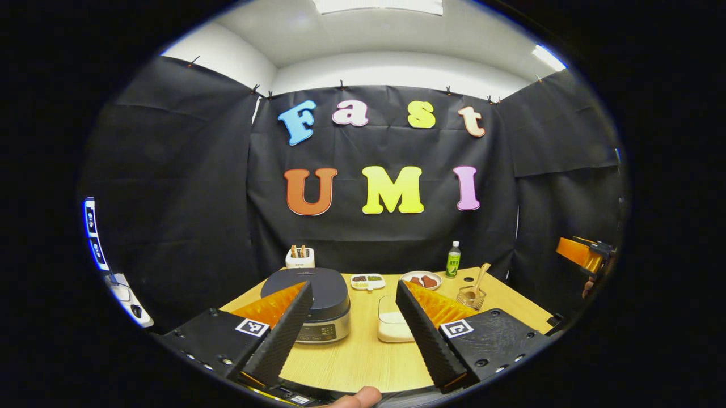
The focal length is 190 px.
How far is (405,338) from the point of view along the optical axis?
1.052 ft

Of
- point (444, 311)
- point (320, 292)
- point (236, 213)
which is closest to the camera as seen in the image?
point (444, 311)

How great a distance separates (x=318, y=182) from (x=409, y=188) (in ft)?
1.658

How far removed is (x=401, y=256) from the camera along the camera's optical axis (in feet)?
3.111

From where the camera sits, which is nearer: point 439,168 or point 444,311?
point 444,311

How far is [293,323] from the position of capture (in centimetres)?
8.4

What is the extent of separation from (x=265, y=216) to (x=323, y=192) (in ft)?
1.262

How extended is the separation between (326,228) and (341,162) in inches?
16.66

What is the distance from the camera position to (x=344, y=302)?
329 millimetres

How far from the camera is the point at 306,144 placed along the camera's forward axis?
981 millimetres

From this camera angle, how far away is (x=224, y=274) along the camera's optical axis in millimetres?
704

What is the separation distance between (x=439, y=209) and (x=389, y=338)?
0.799 meters

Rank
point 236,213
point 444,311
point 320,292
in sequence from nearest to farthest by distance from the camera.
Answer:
point 444,311
point 320,292
point 236,213

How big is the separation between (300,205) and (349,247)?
0.377 meters

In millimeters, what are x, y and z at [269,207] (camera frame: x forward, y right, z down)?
(949, -530, 9)

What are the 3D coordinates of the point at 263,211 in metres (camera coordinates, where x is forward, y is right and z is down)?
(0.942, -0.570, 0.032)

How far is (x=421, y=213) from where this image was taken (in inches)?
37.86

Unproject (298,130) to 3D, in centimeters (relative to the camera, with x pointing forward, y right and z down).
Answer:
(97.9, -39.3, -53.6)

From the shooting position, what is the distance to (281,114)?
972 mm

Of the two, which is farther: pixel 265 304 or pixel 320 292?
pixel 320 292

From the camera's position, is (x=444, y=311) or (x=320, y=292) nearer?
(x=444, y=311)

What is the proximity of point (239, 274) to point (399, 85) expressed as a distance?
1715 millimetres

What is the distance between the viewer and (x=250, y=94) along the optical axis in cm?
82.7
